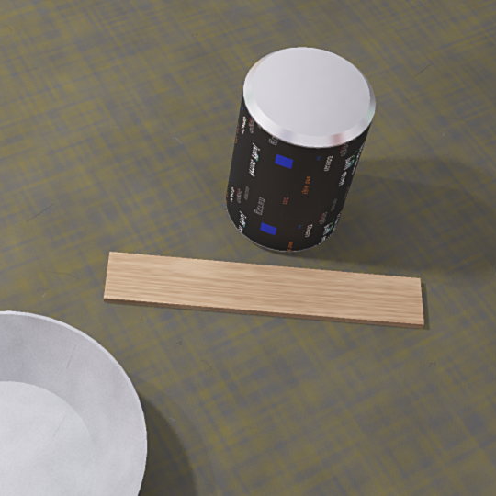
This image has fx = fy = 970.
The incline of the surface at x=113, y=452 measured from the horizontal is 52°.
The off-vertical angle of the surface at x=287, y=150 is 0°.
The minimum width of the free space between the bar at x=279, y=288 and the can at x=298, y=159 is 11 mm.
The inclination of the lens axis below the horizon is 56°.
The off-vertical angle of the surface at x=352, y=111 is 90°.
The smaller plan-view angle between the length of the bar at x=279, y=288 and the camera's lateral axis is 2°.
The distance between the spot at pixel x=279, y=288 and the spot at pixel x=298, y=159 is 94 mm.
